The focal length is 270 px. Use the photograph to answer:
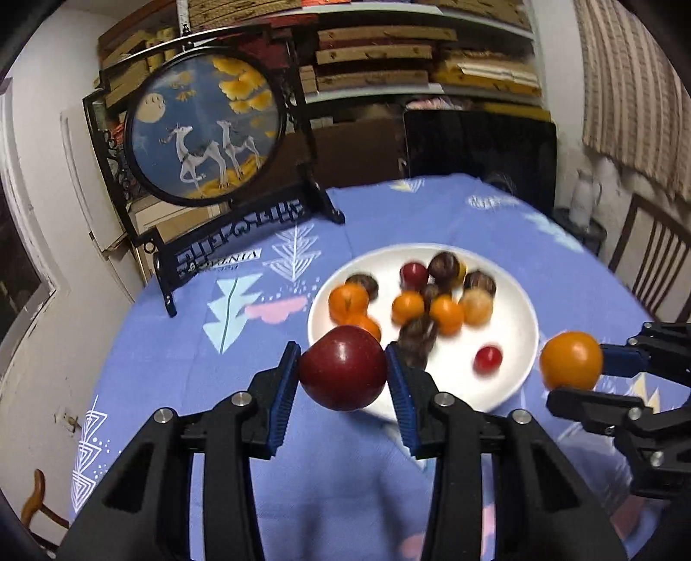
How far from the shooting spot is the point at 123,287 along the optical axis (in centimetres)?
109.2

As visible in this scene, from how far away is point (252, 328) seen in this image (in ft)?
1.099

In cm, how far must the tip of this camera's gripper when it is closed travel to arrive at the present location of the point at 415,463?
14.1

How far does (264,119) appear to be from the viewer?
41.3cm

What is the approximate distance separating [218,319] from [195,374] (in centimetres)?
9.7

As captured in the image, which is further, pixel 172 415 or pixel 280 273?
pixel 280 273

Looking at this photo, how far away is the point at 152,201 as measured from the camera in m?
1.075

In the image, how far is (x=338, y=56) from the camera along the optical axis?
33.34 inches

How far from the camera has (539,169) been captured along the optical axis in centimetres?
108.2

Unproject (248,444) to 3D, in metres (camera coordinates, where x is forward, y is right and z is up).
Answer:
(0.064, -0.027, -0.047)

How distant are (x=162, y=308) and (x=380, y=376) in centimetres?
45.1

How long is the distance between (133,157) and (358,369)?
470 mm

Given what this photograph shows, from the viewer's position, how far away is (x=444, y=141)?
1.034 meters

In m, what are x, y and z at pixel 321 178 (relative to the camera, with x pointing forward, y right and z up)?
(1.180, -0.093, 0.498)

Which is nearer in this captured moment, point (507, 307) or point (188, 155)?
point (507, 307)

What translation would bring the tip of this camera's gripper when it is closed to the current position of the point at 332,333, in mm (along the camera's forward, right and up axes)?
(-16, -4, 13)

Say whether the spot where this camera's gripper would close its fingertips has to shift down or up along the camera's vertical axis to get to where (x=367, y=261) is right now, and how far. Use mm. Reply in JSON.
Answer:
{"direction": "up", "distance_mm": 65}

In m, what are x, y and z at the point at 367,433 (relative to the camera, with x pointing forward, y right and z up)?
(0.210, 0.023, -0.134)

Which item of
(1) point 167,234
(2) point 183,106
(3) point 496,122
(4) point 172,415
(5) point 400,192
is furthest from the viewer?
(1) point 167,234

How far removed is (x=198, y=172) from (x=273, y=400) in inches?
17.67

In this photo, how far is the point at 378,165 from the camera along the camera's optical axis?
1164mm

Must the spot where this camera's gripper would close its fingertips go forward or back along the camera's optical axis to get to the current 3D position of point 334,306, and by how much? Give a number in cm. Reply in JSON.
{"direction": "forward", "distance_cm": 15.9}

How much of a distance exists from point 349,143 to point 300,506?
1253mm

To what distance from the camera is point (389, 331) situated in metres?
0.293

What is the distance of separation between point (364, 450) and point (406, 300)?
0.160m

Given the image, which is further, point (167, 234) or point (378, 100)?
point (167, 234)

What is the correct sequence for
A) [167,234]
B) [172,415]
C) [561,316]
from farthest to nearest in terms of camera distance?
[167,234]
[561,316]
[172,415]
